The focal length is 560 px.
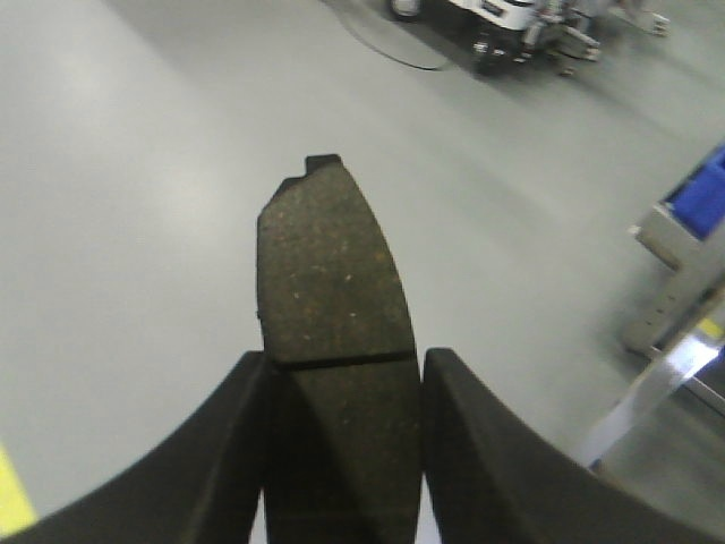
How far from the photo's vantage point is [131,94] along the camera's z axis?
6.167 ft

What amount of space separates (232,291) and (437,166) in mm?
868

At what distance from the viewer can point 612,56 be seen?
268.8 cm

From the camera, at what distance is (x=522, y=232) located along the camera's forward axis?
172.5 cm

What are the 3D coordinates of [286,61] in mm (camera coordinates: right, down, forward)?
(-237, -725, 2187)

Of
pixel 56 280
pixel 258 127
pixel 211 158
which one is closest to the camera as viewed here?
pixel 56 280

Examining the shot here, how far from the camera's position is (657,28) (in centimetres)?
293.2

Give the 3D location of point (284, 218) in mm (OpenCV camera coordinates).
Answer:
(-14, -7, 130)

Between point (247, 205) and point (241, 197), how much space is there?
0.04m

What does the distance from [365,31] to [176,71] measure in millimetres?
890

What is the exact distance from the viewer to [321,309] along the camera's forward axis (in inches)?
4.63

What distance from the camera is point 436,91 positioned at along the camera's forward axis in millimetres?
2221

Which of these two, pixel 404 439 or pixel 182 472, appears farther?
pixel 404 439

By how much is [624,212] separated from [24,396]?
1.80 meters

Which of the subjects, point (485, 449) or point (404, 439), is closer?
point (485, 449)

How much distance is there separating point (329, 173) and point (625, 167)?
7.252 feet

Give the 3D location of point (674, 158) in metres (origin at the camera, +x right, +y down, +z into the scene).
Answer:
(1.265, -0.344, 2.162)

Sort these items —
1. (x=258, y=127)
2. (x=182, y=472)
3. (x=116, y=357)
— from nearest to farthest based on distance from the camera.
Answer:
(x=182, y=472)
(x=116, y=357)
(x=258, y=127)

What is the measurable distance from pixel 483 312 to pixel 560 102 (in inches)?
49.26

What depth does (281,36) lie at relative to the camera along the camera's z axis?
7.610 feet

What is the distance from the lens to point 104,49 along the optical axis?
2.04 m

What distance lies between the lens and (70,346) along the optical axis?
1.22 metres

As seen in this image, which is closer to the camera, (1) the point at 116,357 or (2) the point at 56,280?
(1) the point at 116,357
